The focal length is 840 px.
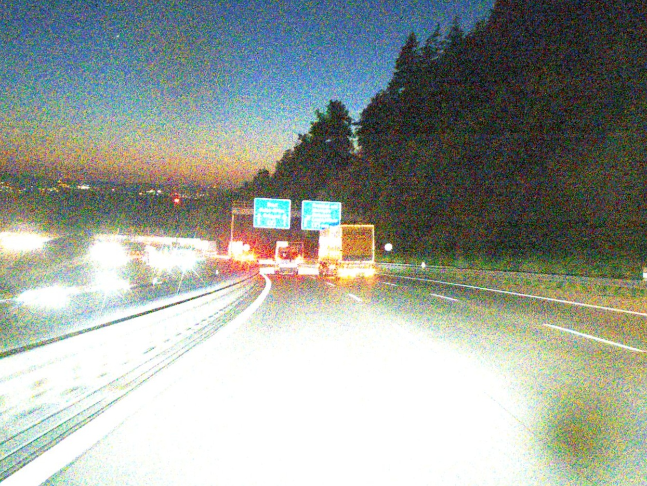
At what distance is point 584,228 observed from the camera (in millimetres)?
46184

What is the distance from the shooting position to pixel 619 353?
13979 millimetres

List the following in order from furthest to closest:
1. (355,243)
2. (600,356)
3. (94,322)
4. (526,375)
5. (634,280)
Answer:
1. (355,243)
2. (634,280)
3. (600,356)
4. (526,375)
5. (94,322)

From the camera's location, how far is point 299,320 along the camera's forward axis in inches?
864

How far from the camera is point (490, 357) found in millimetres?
13419

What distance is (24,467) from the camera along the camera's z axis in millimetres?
6473

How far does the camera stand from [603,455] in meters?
6.68

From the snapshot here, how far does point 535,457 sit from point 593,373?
514 centimetres

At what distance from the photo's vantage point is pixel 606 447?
273 inches

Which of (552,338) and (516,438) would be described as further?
(552,338)

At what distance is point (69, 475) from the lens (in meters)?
6.23

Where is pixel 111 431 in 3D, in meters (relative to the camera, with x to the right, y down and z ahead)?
(-1.92, 1.62, 7.65)

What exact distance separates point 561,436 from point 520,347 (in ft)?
25.1

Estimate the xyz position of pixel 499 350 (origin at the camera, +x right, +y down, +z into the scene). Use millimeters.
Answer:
(3049, 1781, 14392)

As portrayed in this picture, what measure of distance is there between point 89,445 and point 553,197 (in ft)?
164

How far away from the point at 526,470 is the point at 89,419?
4378 millimetres

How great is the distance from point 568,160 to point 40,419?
56.5 m

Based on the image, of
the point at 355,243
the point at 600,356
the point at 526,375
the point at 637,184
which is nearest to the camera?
the point at 526,375

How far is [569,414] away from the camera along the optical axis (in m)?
8.41

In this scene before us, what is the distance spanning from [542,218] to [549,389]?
46.9 meters

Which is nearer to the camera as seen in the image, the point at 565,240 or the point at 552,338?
the point at 552,338

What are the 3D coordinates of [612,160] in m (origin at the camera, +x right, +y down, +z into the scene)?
(14.98, -4.09, 42.99)

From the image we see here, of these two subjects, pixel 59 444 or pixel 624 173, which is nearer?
pixel 59 444
